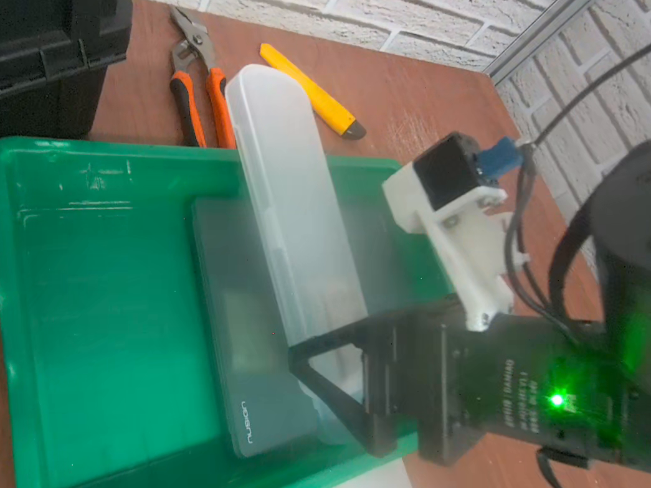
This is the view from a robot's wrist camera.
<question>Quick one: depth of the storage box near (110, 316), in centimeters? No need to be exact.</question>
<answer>approx. 28 centimeters</answer>
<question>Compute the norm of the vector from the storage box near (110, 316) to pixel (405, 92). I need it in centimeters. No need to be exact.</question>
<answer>approx. 54 centimeters</answer>
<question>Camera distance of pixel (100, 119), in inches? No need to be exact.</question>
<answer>approx. 14 inches</answer>
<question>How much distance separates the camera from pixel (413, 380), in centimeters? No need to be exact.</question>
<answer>approx. 22 centimeters</answer>
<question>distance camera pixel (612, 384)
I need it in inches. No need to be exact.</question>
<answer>approx. 7 inches</answer>
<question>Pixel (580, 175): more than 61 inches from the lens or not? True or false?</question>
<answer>false</answer>
